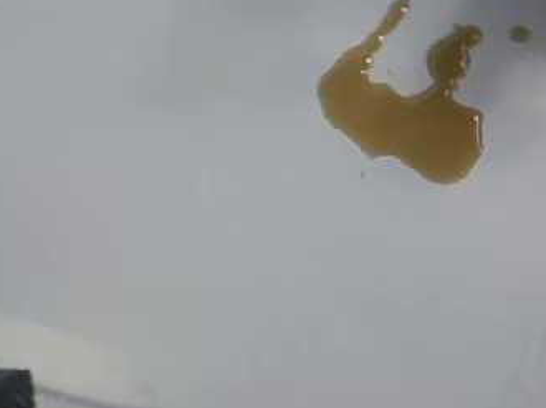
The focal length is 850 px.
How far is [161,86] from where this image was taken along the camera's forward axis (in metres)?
0.437

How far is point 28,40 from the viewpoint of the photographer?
0.465m

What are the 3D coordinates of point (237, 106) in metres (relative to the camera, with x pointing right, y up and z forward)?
(-0.017, 0.048, 0.425)

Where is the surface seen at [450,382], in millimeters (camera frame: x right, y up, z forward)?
(76, -76, 358)

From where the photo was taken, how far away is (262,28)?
440 millimetres

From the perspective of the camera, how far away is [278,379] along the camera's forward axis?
1.226 feet

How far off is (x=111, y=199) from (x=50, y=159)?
4.1 cm

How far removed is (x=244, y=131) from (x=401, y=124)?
7.6 cm

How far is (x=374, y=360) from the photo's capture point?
0.368 m

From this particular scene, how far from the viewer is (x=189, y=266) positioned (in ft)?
1.310

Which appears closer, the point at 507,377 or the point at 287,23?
the point at 507,377

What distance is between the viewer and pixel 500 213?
0.380m

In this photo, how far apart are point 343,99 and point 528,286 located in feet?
0.414

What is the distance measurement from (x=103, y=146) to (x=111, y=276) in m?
0.068

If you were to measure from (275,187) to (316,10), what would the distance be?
0.322 feet

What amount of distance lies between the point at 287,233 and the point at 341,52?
9.9 cm

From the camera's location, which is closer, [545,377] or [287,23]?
[545,377]

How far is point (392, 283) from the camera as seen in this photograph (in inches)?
14.88

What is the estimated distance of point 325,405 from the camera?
36.6 centimetres

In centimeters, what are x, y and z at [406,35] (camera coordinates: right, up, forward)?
(6.6, 8.3, 42.0)
